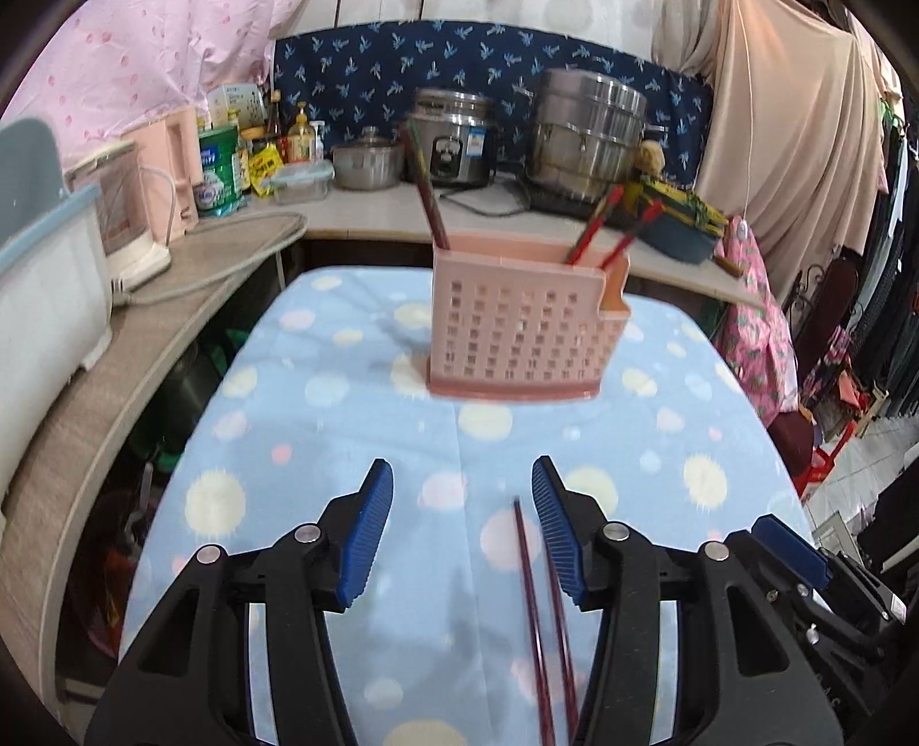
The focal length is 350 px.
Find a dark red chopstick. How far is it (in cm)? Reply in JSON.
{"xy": [534, 630], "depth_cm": 18.9}
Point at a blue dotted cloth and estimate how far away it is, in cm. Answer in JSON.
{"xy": [323, 392], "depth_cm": 33.0}
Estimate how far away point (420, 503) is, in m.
0.258
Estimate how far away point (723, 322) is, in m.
0.775
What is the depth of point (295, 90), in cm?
78.3
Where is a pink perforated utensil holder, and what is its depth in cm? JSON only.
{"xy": [521, 327], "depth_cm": 29.4}
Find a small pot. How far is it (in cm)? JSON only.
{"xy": [368, 164], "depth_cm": 69.5}
